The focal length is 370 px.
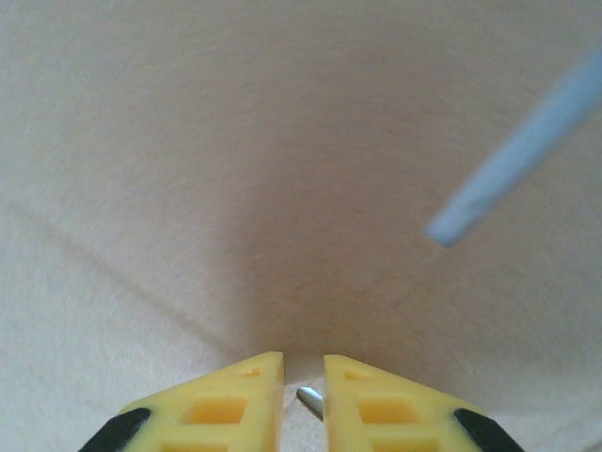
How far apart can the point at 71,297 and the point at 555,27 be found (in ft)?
0.40

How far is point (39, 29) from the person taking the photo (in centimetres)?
7.7

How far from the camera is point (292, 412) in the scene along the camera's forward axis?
0.336 ft

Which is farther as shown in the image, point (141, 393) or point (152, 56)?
point (141, 393)

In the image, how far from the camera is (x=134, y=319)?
0.319 ft

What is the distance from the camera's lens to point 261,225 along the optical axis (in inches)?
3.31

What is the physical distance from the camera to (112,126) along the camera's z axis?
81 mm

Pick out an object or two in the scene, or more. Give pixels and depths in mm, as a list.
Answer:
- cardboard (283,141): 78 mm

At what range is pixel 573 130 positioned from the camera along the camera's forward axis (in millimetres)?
70

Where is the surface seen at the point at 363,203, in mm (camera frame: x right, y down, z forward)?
(13, -5, 79)

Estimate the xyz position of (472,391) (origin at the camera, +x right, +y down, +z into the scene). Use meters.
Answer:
(0.042, 0.040, 0.090)

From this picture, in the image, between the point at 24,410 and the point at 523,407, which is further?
the point at 24,410

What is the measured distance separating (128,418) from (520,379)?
0.09 m

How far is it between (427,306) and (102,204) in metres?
0.08

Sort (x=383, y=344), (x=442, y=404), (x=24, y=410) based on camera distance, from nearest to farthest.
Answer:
(x=442, y=404) < (x=383, y=344) < (x=24, y=410)

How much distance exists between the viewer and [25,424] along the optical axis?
0.380ft

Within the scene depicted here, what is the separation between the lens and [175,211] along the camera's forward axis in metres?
0.09
